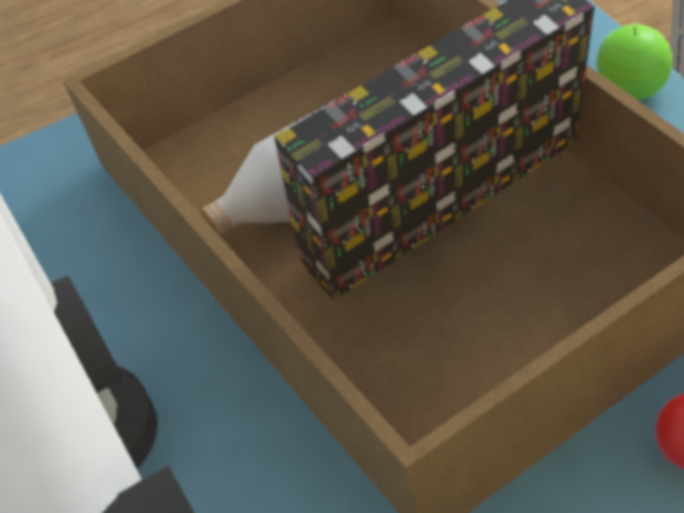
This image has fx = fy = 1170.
**Is the spot at [617, 14] or the spot at [508, 396] the nearer one?**
the spot at [508, 396]

**Tell me the distance from the viewpoint to the box @ [436, 135].**
~99.1 centimetres

**Give me the depth of the spot at [662, 73].**
~120.8 centimetres

**From where the camera stands, is the spot at [321, 2] or the spot at [636, 349] closer?**
the spot at [636, 349]

**Please compute the straight-line distance between the box @ [436, 135] and the spot at [641, 46].**
~33.3 centimetres

**How far does the spot at [321, 2] sit from the spot at [636, 349]?**
~59.1 centimetres

